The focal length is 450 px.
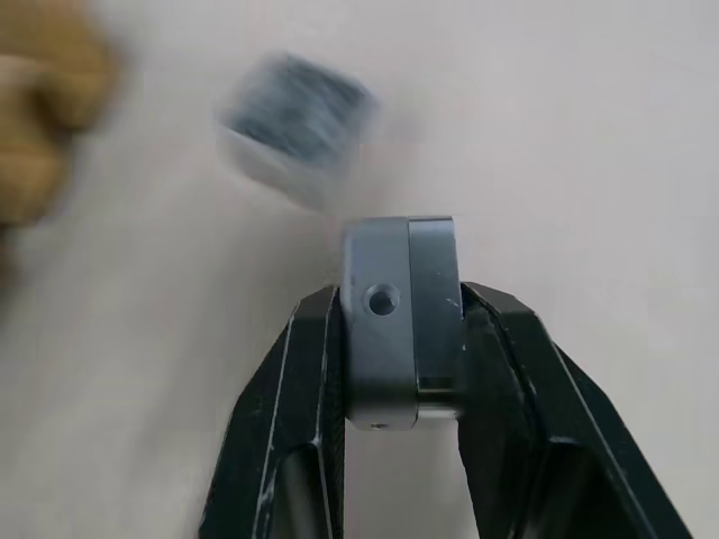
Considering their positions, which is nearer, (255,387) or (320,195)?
(255,387)

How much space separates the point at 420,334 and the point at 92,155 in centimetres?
14.5

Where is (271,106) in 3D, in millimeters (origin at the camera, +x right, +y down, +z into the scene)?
(-29, -57, 157)

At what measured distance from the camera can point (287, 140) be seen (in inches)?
5.92

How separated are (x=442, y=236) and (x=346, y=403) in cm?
3.7

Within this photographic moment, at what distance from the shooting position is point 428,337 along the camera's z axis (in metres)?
0.08

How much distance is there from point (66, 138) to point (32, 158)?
1.8cm

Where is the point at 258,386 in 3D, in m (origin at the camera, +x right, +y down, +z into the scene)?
(-0.014, 0.017, 0.064)

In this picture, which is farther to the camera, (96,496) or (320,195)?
(320,195)

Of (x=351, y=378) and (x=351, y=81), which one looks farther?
(x=351, y=81)

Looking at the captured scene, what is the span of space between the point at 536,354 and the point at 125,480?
0.361 feet

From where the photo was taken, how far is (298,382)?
0.06 meters

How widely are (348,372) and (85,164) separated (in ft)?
0.45

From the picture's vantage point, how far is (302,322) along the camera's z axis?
0.07 meters

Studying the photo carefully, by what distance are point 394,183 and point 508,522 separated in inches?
4.71

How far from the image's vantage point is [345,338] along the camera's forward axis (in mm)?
81

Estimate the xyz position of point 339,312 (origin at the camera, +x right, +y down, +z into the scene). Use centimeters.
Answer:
(-0.3, 0.8, 8.5)

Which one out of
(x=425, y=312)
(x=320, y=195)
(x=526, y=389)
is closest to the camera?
(x=526, y=389)

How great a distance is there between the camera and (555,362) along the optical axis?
0.07 meters

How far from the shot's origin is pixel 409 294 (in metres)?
0.08

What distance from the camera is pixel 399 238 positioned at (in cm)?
8.8

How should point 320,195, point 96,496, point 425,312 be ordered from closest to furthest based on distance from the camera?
1. point 425,312
2. point 96,496
3. point 320,195

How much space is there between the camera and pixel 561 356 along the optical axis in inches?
2.60
